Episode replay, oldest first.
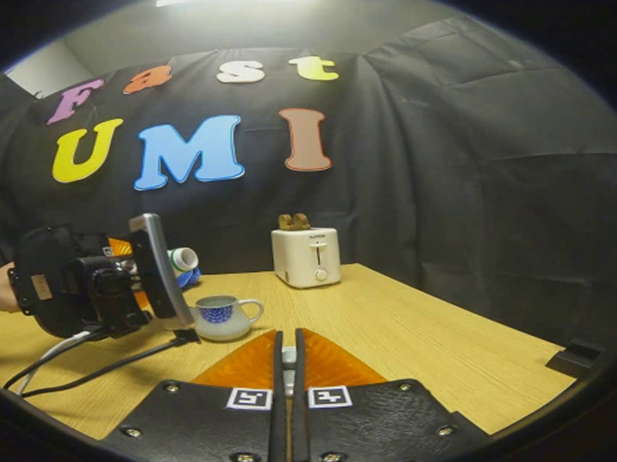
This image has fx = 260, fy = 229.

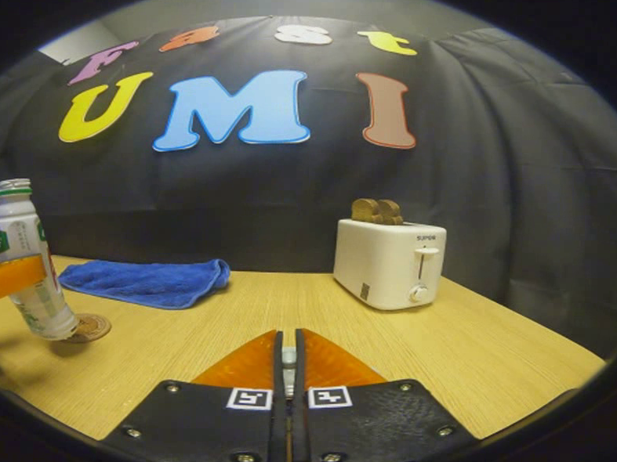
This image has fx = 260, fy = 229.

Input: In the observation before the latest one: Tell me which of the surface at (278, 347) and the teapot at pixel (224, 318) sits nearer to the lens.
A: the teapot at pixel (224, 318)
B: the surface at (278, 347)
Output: B: the surface at (278, 347)
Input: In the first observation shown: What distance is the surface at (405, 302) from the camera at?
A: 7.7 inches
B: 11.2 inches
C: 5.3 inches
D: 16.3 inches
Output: D: 16.3 inches
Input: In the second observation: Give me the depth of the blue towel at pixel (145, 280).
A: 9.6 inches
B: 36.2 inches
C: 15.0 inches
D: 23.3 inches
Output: C: 15.0 inches
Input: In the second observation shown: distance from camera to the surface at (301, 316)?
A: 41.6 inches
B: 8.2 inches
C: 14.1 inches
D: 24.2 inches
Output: C: 14.1 inches
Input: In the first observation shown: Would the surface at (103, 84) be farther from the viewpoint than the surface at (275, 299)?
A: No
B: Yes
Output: B: Yes
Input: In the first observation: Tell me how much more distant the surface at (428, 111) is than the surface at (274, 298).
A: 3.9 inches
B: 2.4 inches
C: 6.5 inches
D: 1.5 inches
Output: C: 6.5 inches
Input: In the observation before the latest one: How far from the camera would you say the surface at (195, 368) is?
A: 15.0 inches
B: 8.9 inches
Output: B: 8.9 inches
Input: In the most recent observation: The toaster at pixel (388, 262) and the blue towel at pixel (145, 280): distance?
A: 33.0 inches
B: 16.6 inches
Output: B: 16.6 inches
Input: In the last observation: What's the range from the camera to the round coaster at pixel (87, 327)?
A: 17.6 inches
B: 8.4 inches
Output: B: 8.4 inches
